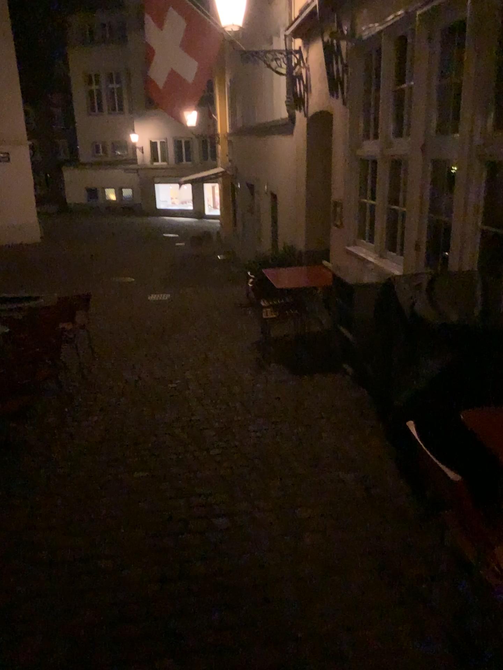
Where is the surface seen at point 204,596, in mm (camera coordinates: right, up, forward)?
(-184, -1077, 2227)

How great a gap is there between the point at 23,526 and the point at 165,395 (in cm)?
199

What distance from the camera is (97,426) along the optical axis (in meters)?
4.12

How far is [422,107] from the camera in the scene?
166 inches

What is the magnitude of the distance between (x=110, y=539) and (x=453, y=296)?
2138 mm

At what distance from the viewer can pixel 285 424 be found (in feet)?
13.1

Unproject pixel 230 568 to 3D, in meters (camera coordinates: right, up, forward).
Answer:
(-0.09, -1.04, 2.41)

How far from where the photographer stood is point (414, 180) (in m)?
4.47

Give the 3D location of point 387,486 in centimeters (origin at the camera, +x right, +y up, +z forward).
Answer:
(75, -87, 303)

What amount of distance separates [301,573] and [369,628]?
40cm

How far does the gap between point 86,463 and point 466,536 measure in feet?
8.19

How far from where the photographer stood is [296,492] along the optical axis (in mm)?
3033

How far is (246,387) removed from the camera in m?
4.82

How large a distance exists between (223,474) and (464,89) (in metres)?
2.84

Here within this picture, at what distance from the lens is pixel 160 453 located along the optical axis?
3.64 meters

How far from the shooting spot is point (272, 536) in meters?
2.63

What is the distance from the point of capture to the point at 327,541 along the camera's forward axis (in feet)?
8.34
